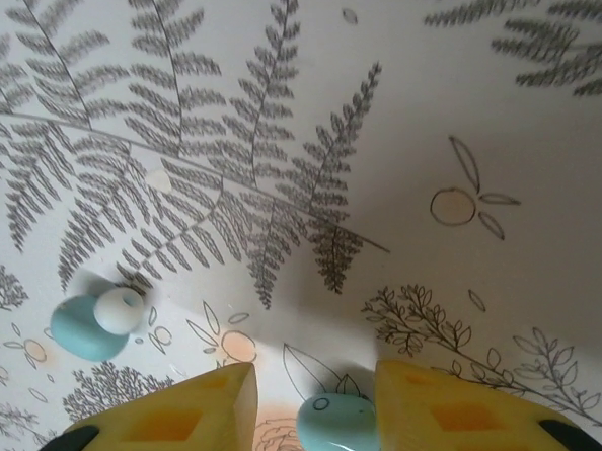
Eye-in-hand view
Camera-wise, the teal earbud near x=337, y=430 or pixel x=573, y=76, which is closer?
That's pixel x=573, y=76.
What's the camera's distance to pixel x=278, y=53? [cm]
I'd say 7.8 cm.
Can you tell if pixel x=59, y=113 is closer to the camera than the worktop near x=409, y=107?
No
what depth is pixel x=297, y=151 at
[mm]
Its depth is about 84 mm.
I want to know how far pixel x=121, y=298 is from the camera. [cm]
Maybe 10.6 cm.
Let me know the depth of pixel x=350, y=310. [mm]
Depth: 93 mm.
